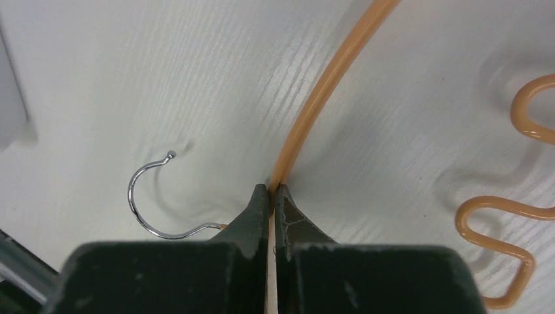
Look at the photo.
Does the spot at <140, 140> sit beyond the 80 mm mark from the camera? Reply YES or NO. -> YES
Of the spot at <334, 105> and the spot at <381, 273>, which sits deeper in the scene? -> Farther: the spot at <334, 105>
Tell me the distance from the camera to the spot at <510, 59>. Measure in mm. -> Estimated at 105 mm.
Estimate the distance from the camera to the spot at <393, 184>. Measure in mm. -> Its depth is about 131 mm.
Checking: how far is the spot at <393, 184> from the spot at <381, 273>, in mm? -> approx 108 mm
